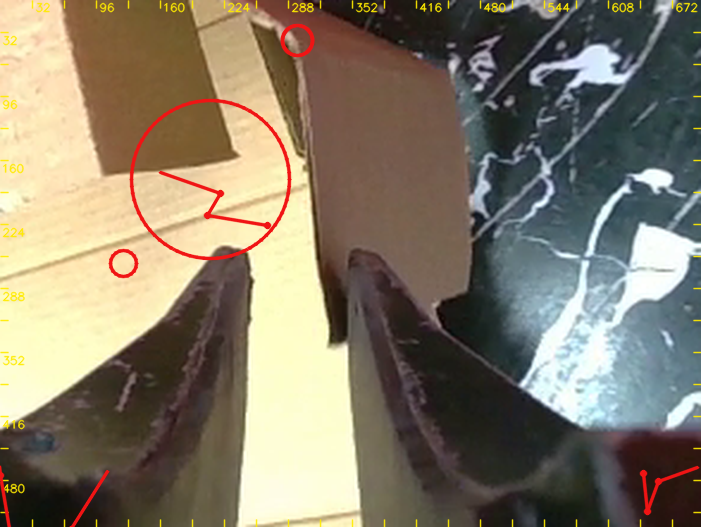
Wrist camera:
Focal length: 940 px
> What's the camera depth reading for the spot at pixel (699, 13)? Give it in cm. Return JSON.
{"result_cm": 20.6}
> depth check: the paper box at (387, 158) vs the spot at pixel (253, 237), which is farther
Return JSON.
{"result": "spot at pixel (253, 237)"}
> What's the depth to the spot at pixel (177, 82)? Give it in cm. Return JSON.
{"result_cm": 18.5}
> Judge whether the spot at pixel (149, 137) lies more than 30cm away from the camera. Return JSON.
{"result": false}
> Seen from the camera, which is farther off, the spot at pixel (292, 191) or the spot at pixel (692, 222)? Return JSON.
{"result": "spot at pixel (292, 191)"}
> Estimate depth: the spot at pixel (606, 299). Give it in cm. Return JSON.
{"result_cm": 22.9}
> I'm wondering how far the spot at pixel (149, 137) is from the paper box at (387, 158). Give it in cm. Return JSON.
{"result_cm": 4.5}
